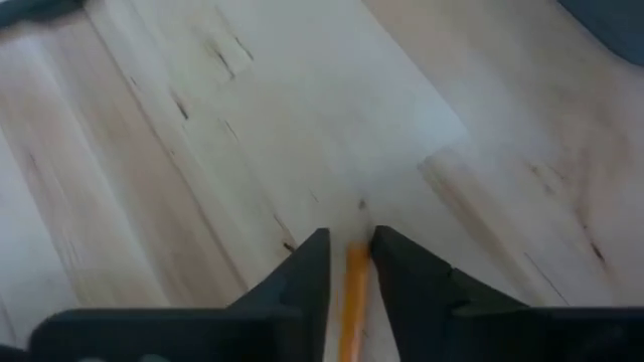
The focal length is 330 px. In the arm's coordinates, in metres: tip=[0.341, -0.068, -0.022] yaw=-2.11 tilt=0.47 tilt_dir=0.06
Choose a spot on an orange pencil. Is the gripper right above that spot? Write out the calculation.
Orange pencil: at (356, 277)
Where the gripper would land: (354, 237)
Error right in the image: about 0.003 m
Error up in the image: about -0.010 m
Image right, in the arm's axes = (cos(yaw), sin(yaw)) = (cos(-2.11), sin(-2.11)) = (-0.513, -0.858)
Image up, in the arm's axes = (-sin(yaw), cos(yaw)) = (0.858, -0.513)
Move = error right * image right + error up * image up = 0.003 * (-0.513, -0.858) + (-0.010) * (0.858, -0.513) = (-0.010, 0.003) m
Goal = tip + move = (0.341, -0.068) + (-0.010, 0.003) = (0.331, -0.065) m
Length of the move = sqrt((-0.010)^2 + 0.003^2) = 0.010 m
Lined up (within 0.02 m)? 0.010 < 0.02, so yes
